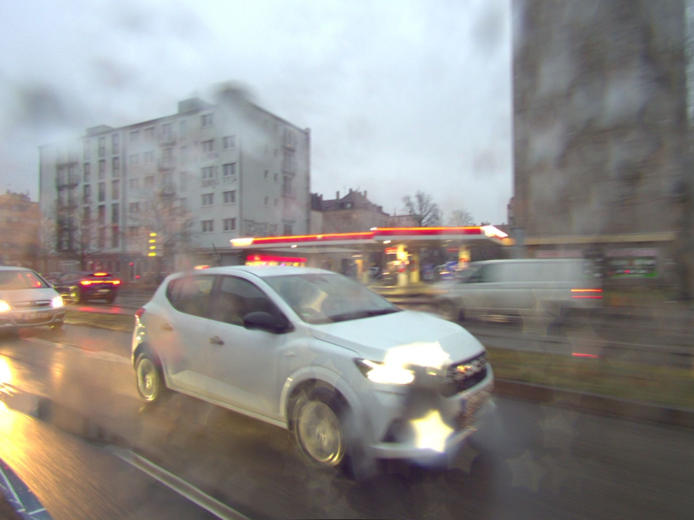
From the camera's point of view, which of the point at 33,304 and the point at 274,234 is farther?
the point at 274,234

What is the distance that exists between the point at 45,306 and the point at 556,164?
38.7m

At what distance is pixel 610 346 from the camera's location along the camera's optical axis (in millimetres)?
11735

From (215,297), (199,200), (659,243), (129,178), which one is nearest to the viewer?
(215,297)

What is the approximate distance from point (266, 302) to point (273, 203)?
4424 centimetres

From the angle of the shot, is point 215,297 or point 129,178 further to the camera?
point 129,178

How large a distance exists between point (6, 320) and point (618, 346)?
15410 mm

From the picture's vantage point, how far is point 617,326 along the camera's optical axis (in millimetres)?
11664

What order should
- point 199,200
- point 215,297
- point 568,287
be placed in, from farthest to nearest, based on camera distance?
1. point 199,200
2. point 568,287
3. point 215,297

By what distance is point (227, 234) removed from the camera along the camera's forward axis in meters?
44.3

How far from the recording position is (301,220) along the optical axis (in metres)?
53.2

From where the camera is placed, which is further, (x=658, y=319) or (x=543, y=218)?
(x=543, y=218)

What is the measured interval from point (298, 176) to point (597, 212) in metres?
32.2

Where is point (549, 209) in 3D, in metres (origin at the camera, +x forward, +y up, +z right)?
(38.19, 4.35, 17.84)

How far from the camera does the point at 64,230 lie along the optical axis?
152 ft

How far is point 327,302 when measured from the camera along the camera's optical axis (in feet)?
16.0

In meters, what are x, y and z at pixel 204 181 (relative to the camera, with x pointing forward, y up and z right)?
(45.90, 8.14, -15.16)

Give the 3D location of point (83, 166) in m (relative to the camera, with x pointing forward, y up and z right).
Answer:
(55.55, 11.75, -34.05)

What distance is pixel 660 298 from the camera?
18.1m

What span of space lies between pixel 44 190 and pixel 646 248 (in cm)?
7079

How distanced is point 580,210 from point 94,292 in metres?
36.5

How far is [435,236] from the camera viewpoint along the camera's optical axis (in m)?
31.3

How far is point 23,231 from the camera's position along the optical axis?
5062cm
